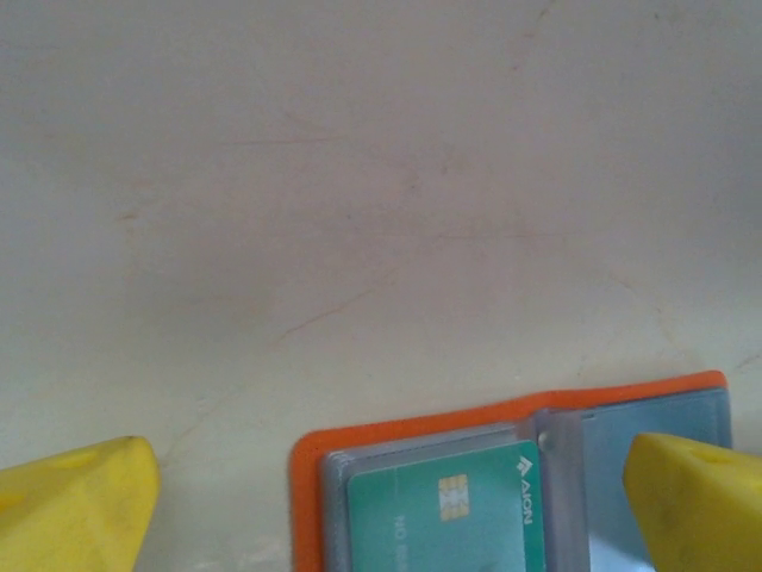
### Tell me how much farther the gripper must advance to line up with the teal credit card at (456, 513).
1.4 cm.

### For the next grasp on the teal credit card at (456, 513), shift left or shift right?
Right.

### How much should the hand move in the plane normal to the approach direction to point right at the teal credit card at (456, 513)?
Right by 1.8 cm / down by 3.3 cm.

